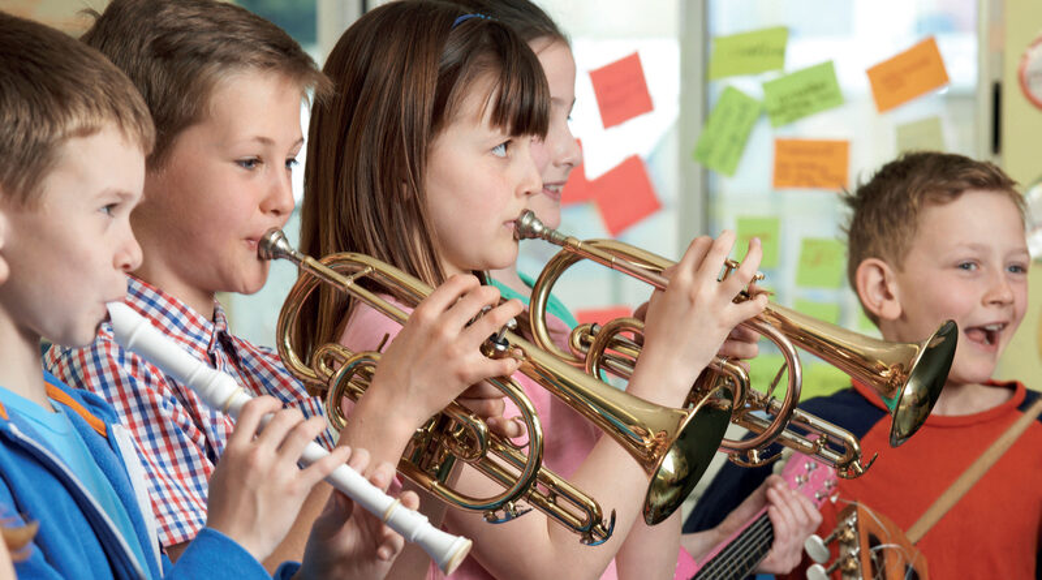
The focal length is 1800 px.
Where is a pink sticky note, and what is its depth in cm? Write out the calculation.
Pixel: (625, 194)
Endpoints: (612, 235), (637, 157)
Size in the image = √((637 - 612)² + (235 - 157)²) = 82 px
Real size ≈ 12.3 cm
Distance from the camera = focal length · real size / size in the image = 1800 · 12.3 / 82 = 270.0 cm
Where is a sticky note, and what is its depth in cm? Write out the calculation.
Pixel: (727, 132)
Endpoints: (710, 168), (744, 93)
Size in the image = √((744 - 710)² + (168 - 93)²) = 82 px
Real size ≈ 12.2 cm
Distance from the camera = focal length · real size / size in the image = 1800 · 12.2 / 82 = 267.8 cm
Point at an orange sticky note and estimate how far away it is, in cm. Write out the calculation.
Pixel: (908, 76)
Endpoints: (873, 95), (939, 56)
Size in the image = √((939 - 873)² + (95 - 56)²) = 77 px
Real size ≈ 10.9 cm
Distance from the camera = focal length · real size / size in the image = 1800 · 10.9 / 77 = 254.8 cm
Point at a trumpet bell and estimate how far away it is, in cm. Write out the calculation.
Pixel: (688, 456)
Endpoints: (647, 524), (727, 390)
Size in the image = √((727 - 647)² + (524 - 390)²) = 156 px
Real size ≈ 11.8 cm
Distance from the camera = focal length · real size / size in the image = 1800 · 11.8 / 156 = 136.2 cm
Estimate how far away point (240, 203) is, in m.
1.420
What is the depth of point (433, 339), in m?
1.335
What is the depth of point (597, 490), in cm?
142.6
